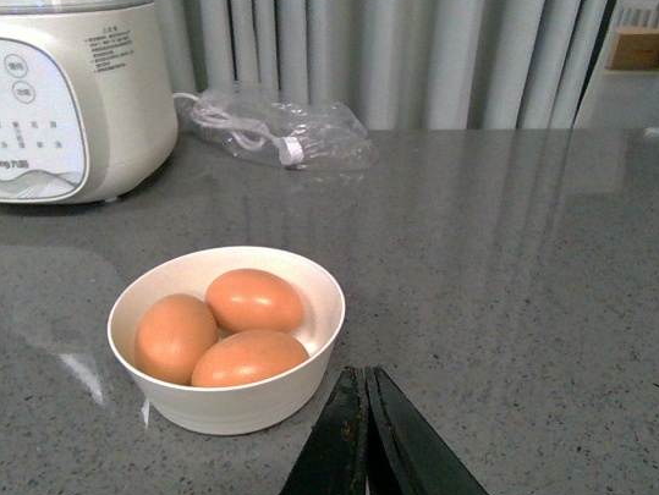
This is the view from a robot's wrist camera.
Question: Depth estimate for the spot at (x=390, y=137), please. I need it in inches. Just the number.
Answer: 26.2

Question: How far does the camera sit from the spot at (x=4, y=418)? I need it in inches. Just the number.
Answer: 9.4

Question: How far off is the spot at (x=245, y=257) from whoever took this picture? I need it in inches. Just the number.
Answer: 11.5

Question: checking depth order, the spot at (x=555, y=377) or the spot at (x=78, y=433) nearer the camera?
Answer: spot at (x=78, y=433)

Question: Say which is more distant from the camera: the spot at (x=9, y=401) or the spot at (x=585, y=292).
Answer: spot at (x=585, y=292)

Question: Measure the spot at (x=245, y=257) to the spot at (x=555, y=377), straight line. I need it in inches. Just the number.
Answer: 7.5

